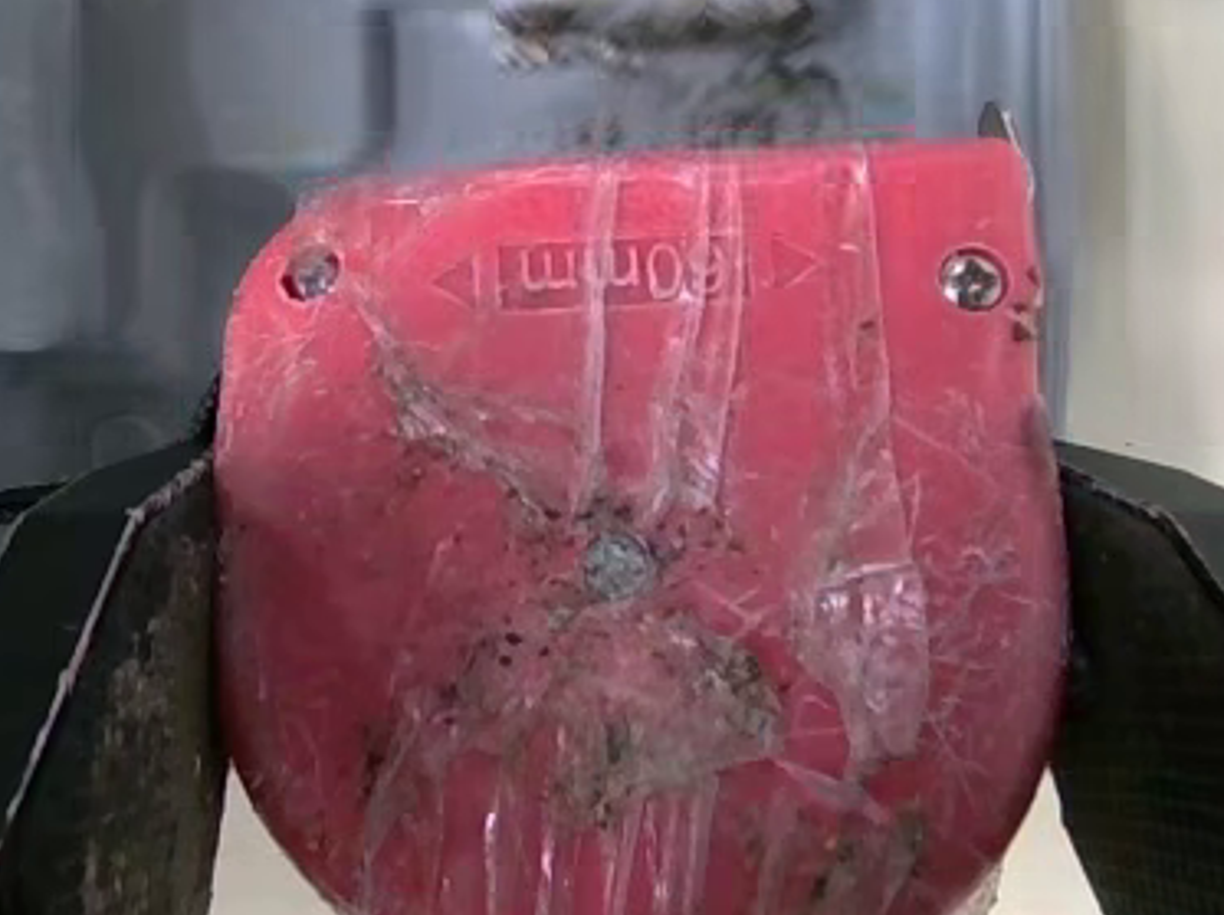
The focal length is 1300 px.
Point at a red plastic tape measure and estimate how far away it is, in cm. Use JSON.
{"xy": [644, 598], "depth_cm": 8.2}
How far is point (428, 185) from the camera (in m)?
0.091
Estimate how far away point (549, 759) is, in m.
0.081
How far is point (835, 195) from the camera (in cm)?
8.8
